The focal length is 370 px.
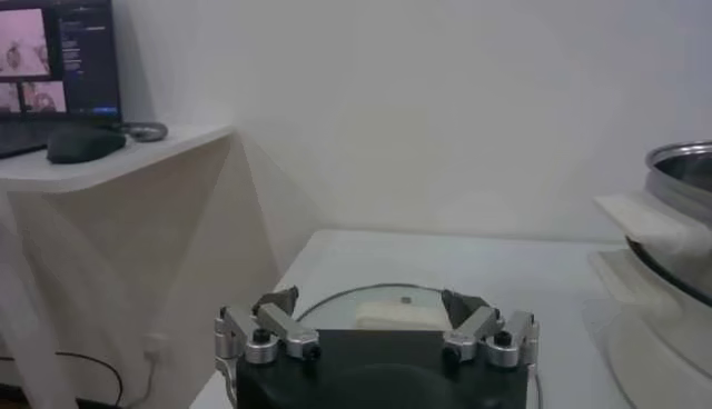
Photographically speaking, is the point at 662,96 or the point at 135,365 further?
the point at 135,365

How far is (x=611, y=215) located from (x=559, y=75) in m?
0.353

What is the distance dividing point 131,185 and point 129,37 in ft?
1.039

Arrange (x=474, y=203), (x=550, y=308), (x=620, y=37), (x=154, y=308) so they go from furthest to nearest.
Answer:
(x=154, y=308), (x=474, y=203), (x=620, y=37), (x=550, y=308)

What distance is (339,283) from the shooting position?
21.70 inches

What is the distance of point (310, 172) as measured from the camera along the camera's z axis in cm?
71.0

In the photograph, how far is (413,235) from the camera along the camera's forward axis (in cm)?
68.5

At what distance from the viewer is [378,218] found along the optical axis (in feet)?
2.324

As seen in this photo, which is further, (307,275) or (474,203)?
(474,203)

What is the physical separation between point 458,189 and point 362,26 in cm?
32.0

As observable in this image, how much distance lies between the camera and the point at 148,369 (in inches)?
42.72

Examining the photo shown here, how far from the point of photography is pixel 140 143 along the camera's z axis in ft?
1.878

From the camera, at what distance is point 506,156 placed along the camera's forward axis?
2.008 ft

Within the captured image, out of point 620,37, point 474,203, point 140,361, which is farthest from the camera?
point 140,361

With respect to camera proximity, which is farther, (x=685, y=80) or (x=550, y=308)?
(x=685, y=80)

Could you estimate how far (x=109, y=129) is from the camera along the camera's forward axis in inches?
21.52

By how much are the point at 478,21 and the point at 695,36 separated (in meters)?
0.286

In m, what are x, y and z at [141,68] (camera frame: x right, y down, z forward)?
(-0.424, -0.272, 0.712)

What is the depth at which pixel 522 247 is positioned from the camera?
0.614 meters

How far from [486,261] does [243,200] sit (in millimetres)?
497

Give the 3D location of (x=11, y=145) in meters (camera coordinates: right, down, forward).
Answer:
(-0.539, -0.096, 0.564)

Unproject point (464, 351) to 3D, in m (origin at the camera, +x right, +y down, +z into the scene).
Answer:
(0.043, 0.059, 0.148)

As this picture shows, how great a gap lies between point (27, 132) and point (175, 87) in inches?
10.29
